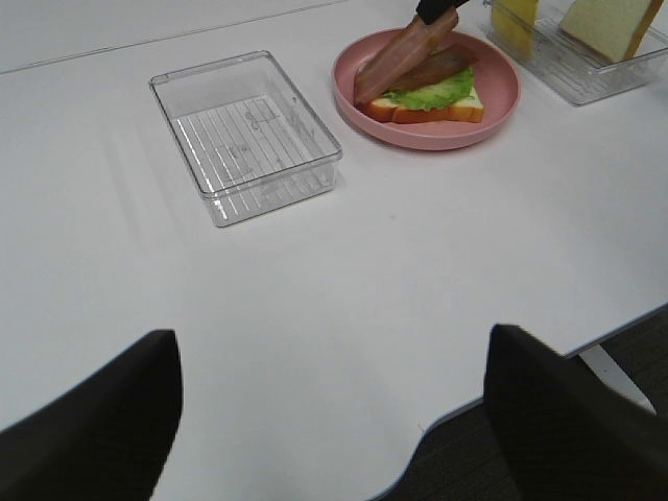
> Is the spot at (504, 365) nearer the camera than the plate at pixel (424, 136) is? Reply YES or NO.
YES.
